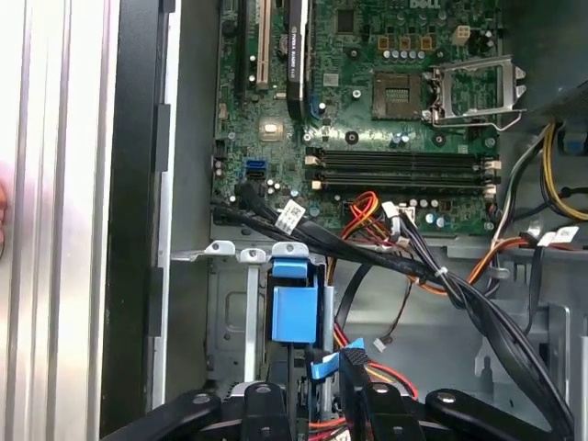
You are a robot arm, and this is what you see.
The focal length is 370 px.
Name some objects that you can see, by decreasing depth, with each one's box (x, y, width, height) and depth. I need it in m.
- black RAM slot: [234, 0, 14, 105], 0.320 m
- green motherboard: [213, 0, 287, 234], 0.319 m
- metal CPU socket bracket: [423, 55, 103, 76], 0.312 m
- black RAM slot: [306, 148, 186, 16], 0.308 m
- black RAM slot: [322, 159, 161, 15], 0.308 m
- yellow cable: [542, 124, 46, 96], 0.293 m
- black cable bundle: [335, 264, 37, 66], 0.286 m
- black RAM slot: [315, 173, 177, 22], 0.283 m
- black cable bundle: [524, 246, 21, 89], 0.238 m
- blue plastic bracket: [272, 276, 47, 68], 0.176 m
- blue plastic bracket: [272, 258, 36, 21], 0.172 m

